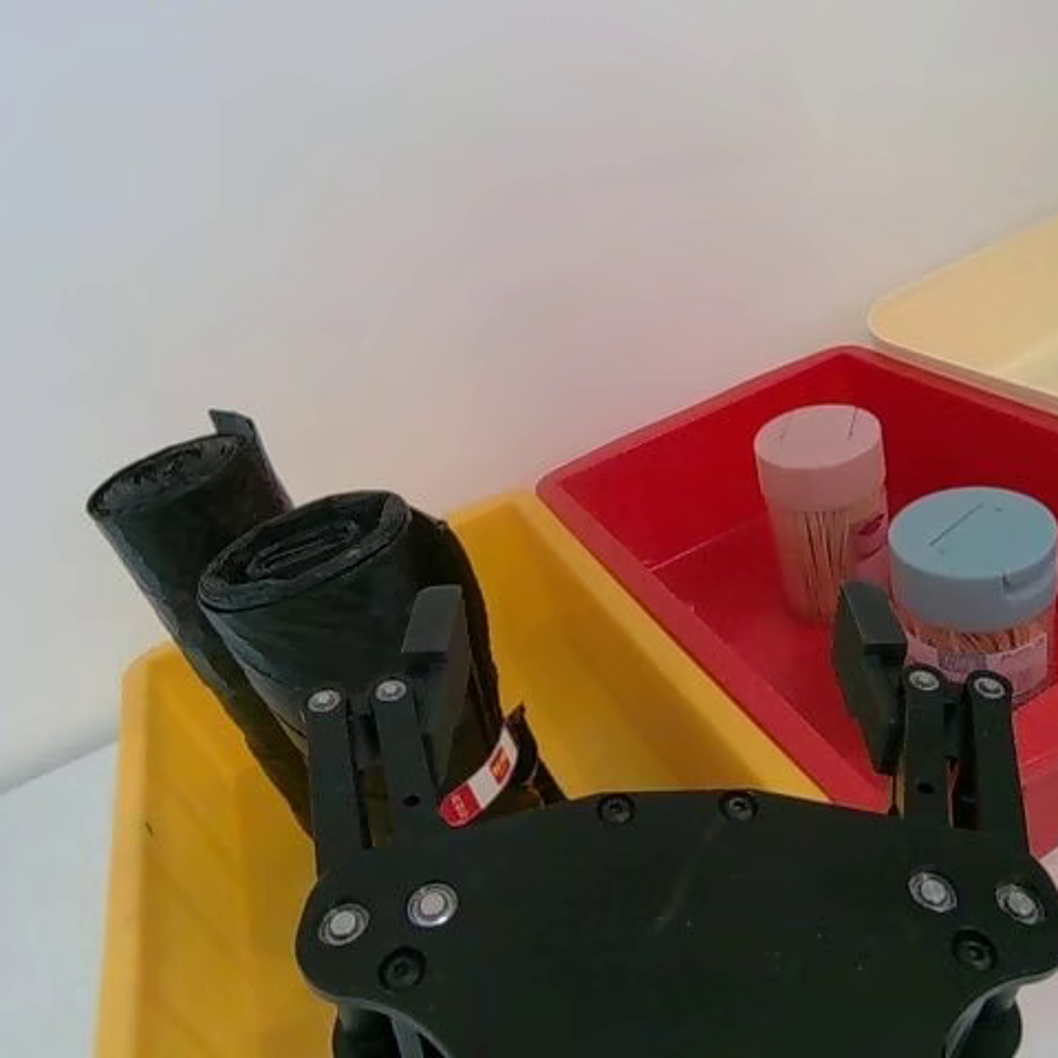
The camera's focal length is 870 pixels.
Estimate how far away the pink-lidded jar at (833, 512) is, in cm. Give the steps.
Real size ≈ 4.5 cm
Edges: (770, 522), (886, 505)
Apparent size = √((886 - 770)² + (522 - 505)²) = 117 px
Depth = focal length · real size / apparent size = 870 · 4.5 / 117 = 33.5 cm
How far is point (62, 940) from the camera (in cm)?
32.6
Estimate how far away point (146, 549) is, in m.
0.233
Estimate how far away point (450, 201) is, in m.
0.402
